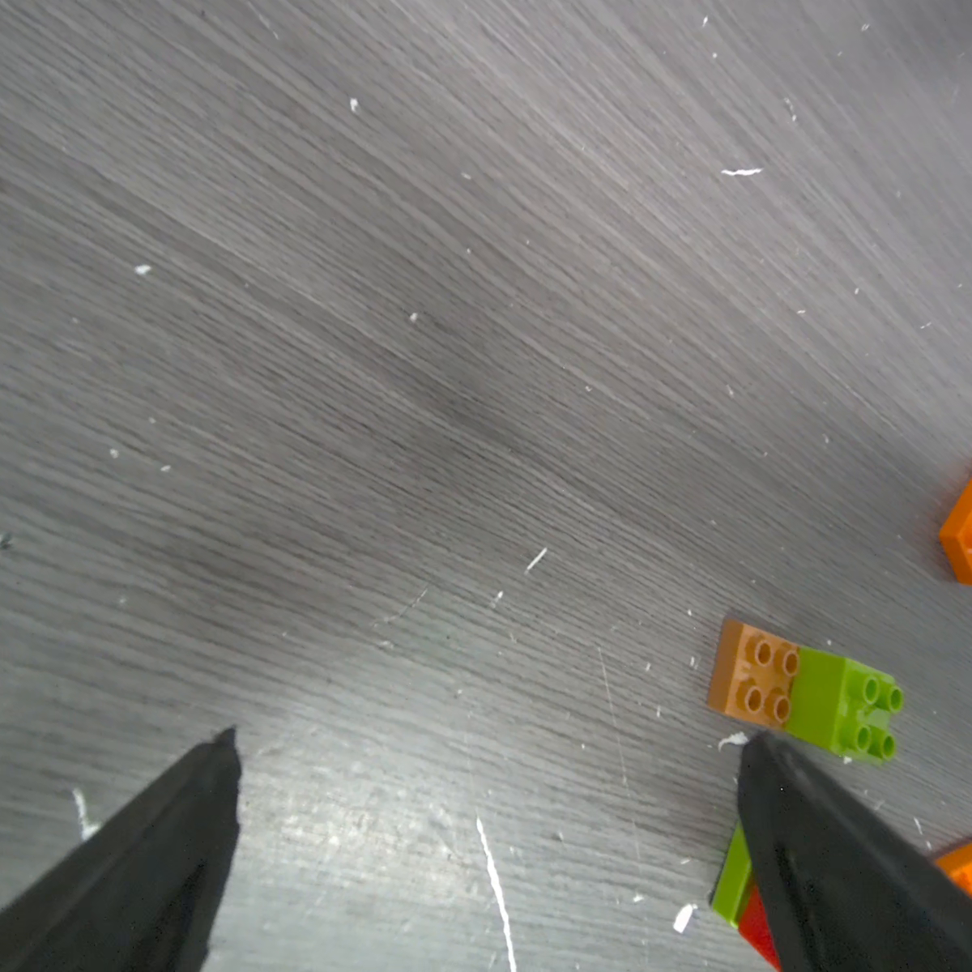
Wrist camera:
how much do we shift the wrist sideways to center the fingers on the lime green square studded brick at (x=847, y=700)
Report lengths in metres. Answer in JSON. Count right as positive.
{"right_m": 0.135}
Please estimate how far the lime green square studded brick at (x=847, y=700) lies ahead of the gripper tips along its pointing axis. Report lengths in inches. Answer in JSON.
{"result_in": 3.1}
